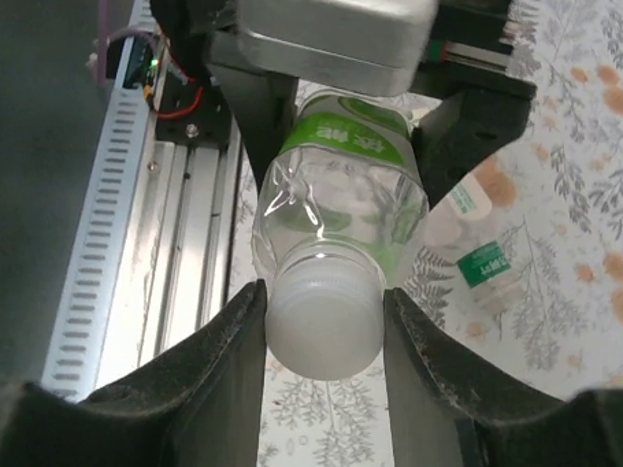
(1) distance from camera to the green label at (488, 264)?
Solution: 45.4cm
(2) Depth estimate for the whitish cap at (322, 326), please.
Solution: 13.9cm
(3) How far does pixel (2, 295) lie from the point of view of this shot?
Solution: 44.3cm
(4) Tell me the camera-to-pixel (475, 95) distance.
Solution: 16.7cm
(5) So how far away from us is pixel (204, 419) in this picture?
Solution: 7.3cm
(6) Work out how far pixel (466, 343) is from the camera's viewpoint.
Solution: 46.7cm
